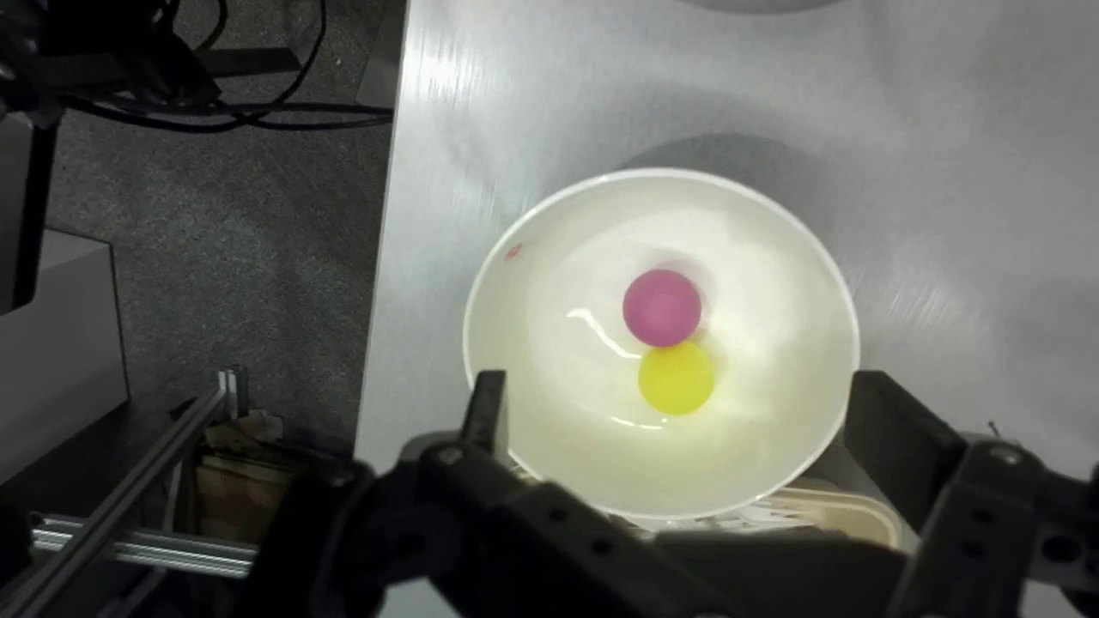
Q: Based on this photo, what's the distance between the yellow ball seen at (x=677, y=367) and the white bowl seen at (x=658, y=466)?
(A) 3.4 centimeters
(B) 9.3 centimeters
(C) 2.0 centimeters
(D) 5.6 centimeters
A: D
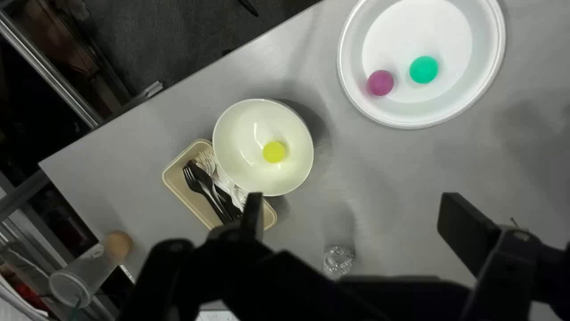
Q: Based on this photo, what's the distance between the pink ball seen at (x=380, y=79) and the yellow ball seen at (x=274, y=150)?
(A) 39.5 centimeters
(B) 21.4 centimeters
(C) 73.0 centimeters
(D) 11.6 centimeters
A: B
